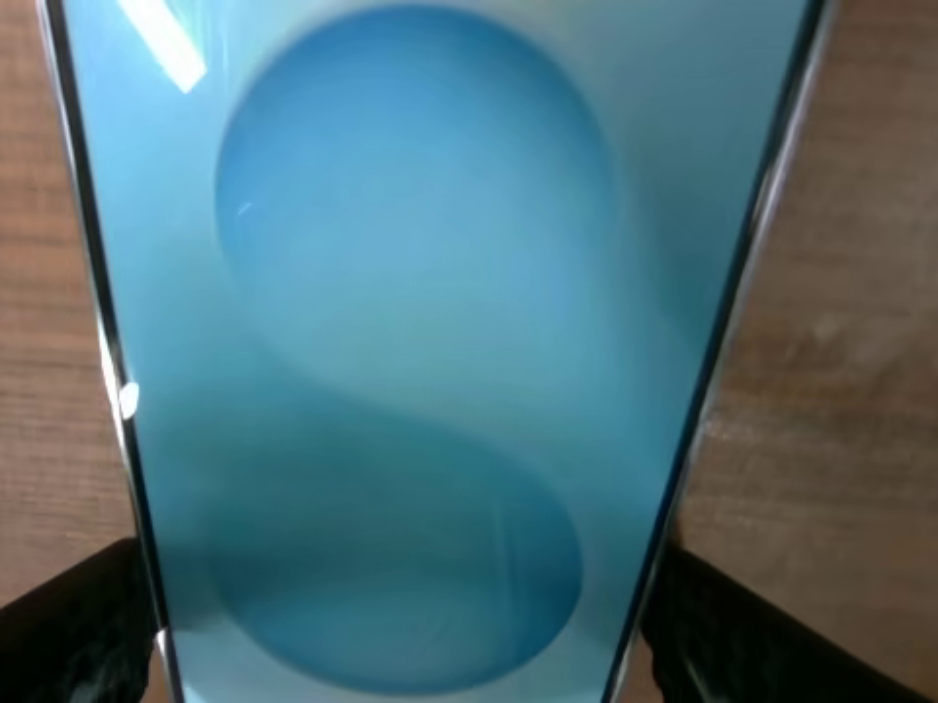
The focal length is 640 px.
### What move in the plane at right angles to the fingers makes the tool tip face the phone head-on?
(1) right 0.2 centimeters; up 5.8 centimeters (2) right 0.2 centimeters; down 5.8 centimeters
1

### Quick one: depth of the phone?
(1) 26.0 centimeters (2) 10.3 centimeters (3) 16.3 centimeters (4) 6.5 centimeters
4

